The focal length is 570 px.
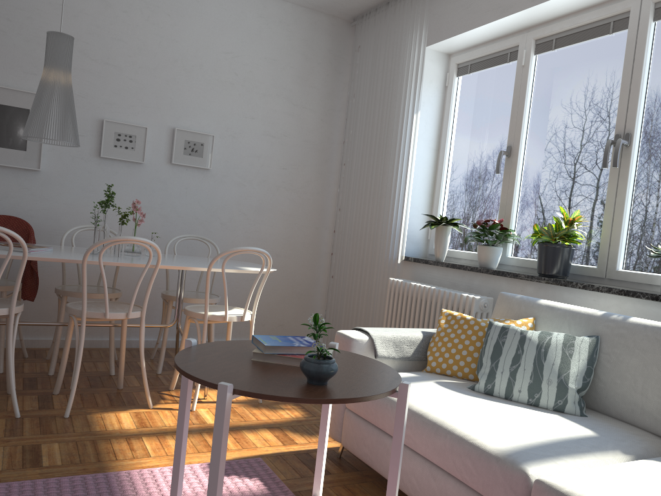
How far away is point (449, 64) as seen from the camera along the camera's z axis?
4.23 metres

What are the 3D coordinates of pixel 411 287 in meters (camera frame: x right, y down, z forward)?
(0.52, 0.19, 3.70)

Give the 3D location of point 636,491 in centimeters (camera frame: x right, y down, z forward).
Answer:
(81, 62, 151)

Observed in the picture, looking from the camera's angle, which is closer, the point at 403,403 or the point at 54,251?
the point at 403,403

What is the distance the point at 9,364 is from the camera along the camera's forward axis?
275 cm

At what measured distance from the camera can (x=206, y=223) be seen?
460 cm

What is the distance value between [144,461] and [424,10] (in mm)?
3396

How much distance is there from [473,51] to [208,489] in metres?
3.58

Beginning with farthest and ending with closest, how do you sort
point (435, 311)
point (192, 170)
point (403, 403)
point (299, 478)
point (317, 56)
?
point (317, 56) → point (192, 170) → point (435, 311) → point (299, 478) → point (403, 403)

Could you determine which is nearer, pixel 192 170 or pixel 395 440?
pixel 395 440

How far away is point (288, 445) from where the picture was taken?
9.08 feet

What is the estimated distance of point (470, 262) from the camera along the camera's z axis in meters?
3.87

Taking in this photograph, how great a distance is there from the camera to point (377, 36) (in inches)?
178

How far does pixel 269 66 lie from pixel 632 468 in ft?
13.2

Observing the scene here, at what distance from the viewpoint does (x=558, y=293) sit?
9.70 feet

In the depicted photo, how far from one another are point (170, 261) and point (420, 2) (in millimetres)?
2519

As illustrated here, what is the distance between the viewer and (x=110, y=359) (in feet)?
11.9

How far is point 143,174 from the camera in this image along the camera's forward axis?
4.34 m

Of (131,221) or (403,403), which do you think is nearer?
(403,403)

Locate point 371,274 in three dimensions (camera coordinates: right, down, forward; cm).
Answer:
(32, 12, 440)

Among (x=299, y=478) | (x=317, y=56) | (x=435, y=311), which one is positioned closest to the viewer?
(x=299, y=478)

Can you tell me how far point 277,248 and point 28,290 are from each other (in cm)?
193

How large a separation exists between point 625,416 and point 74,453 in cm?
222
